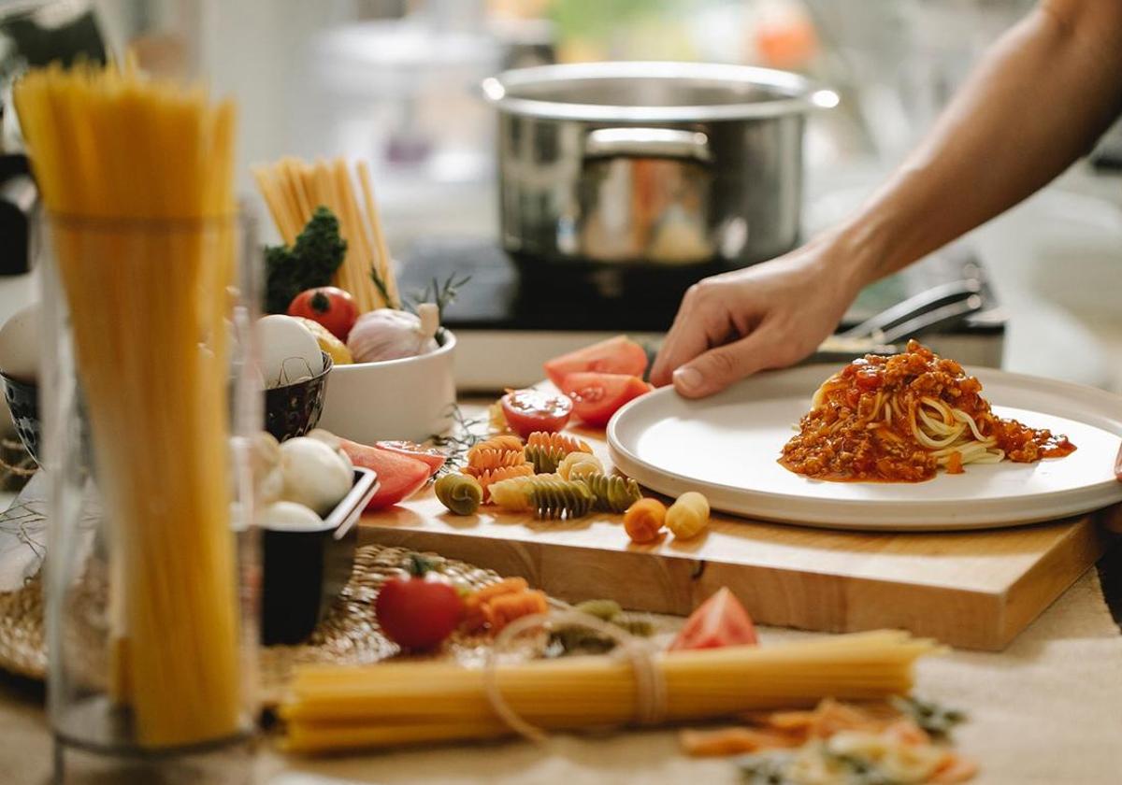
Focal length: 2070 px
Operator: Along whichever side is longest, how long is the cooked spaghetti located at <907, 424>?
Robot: around 14 cm
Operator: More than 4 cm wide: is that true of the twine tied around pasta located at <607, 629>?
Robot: yes
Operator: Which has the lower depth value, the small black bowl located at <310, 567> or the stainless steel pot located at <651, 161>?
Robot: the small black bowl
